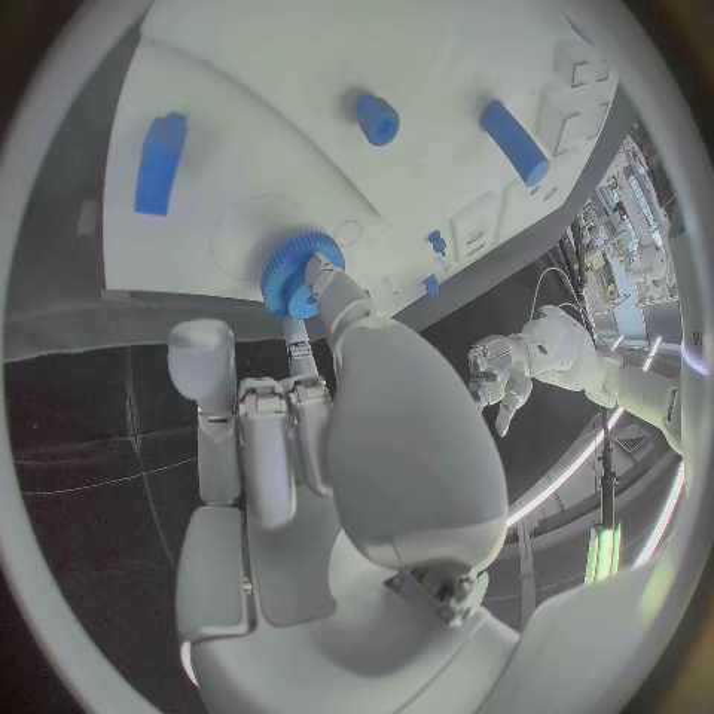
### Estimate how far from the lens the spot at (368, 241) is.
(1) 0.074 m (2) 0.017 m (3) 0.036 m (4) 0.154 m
4

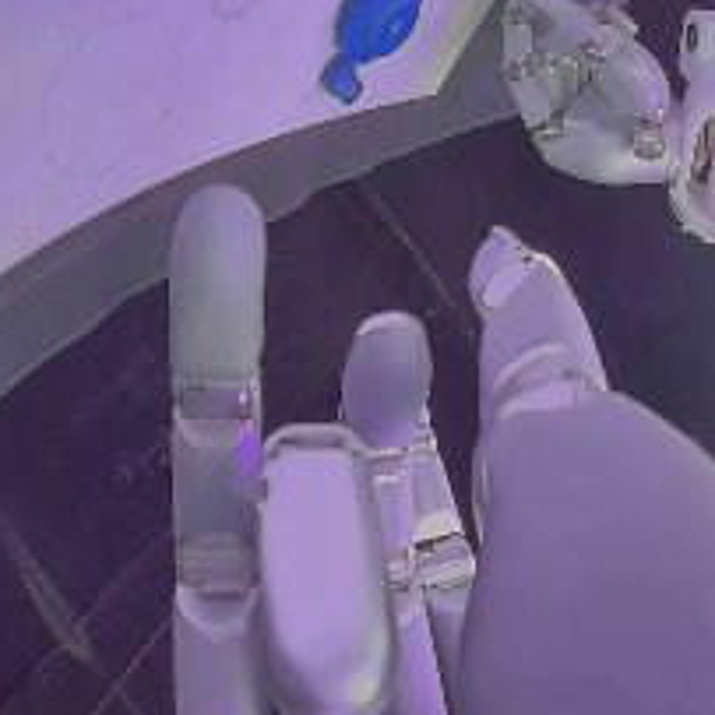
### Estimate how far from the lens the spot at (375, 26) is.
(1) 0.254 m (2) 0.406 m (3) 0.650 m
1

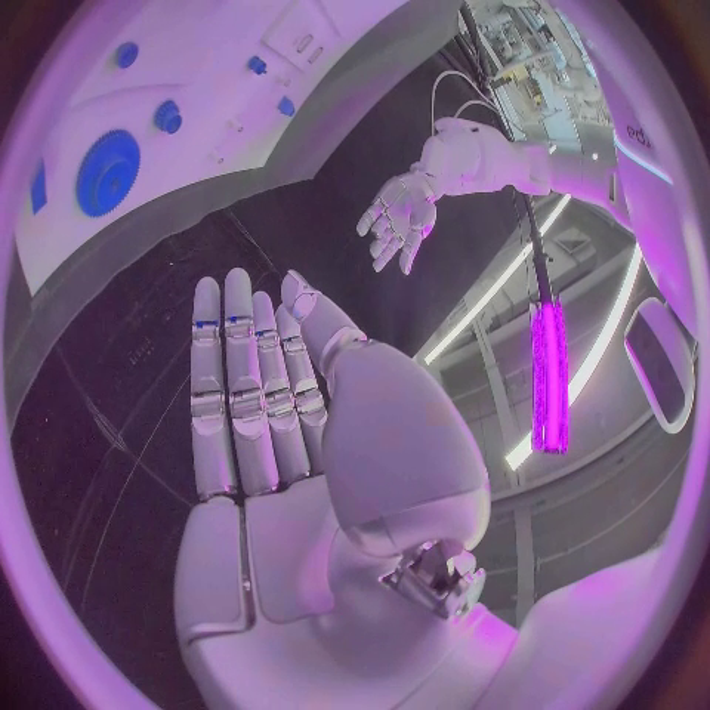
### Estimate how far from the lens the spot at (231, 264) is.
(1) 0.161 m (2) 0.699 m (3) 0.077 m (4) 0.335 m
2

